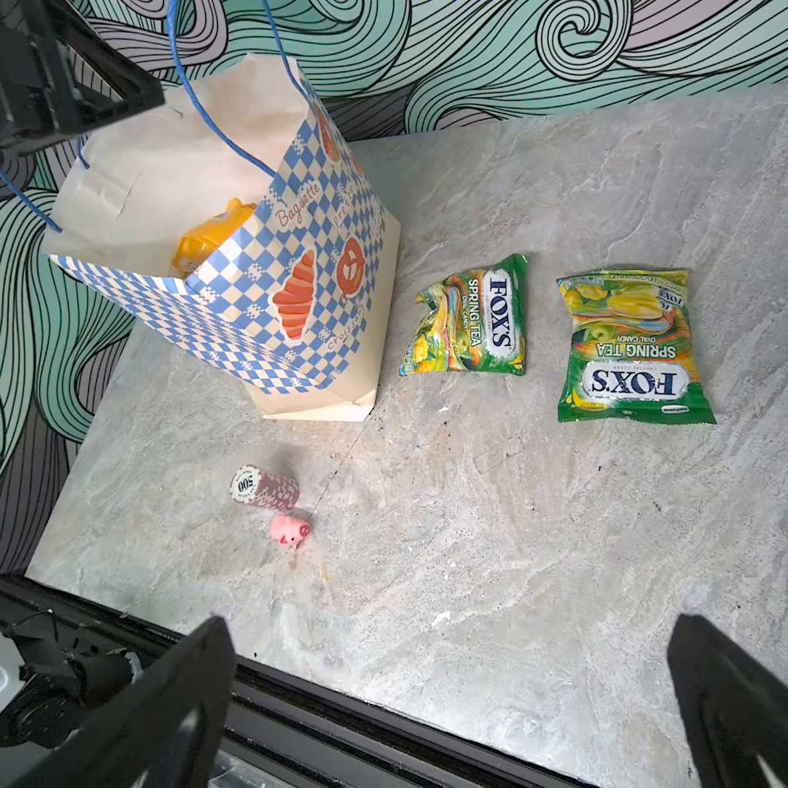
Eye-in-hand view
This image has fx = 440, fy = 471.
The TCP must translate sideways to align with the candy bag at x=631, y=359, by 0.18 metres right.
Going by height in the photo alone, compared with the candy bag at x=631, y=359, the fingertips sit lower.
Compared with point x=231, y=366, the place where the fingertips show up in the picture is lower.
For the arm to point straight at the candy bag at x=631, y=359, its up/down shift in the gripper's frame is 0.08 metres down.
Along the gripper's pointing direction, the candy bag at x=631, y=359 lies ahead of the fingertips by 0.33 metres.
